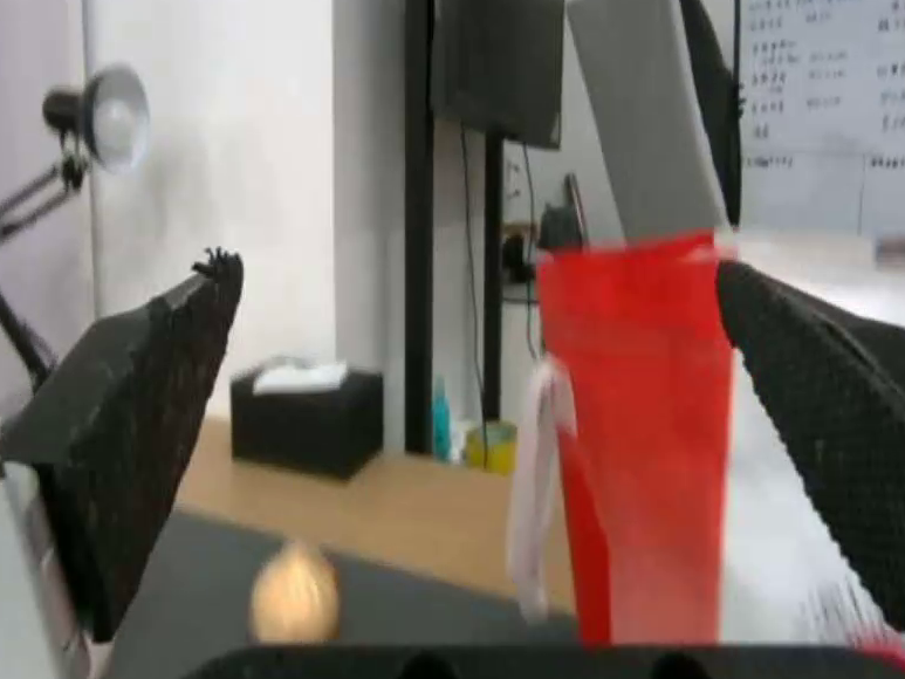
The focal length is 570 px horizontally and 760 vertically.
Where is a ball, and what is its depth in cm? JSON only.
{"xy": [296, 591], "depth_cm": 48.9}
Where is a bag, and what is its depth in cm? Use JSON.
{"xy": [632, 426], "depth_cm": 23.6}
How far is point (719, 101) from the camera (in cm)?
163.8
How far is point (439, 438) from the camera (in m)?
1.14
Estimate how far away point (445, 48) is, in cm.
89.1
